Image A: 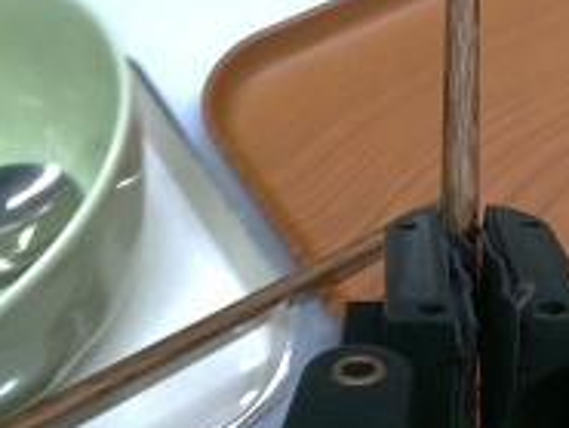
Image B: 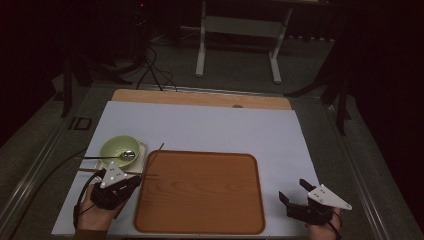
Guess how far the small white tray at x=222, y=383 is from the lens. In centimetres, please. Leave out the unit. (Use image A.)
18.0

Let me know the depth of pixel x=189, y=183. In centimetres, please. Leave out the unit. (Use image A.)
21.5

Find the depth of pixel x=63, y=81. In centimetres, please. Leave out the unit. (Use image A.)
19.3

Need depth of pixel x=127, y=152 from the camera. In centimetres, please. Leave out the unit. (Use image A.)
14.4

